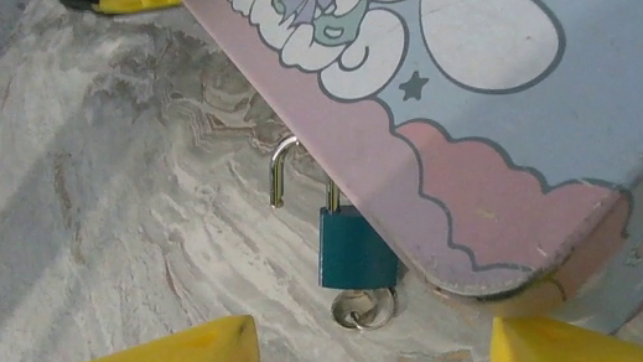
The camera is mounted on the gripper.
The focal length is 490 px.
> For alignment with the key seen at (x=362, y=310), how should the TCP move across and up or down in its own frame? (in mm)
3 millimeters to the left, 44 millimeters down
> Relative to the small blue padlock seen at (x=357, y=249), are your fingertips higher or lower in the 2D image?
lower
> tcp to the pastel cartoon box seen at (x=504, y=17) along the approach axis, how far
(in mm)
15 millimeters
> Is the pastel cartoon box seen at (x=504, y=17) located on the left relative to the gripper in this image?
no
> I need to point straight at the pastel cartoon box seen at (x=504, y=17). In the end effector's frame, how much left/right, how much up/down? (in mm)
22 millimeters to the right, 58 millimeters up
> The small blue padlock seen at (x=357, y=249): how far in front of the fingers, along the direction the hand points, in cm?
4.7 centimeters
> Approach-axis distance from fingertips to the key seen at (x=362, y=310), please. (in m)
0.053 meters
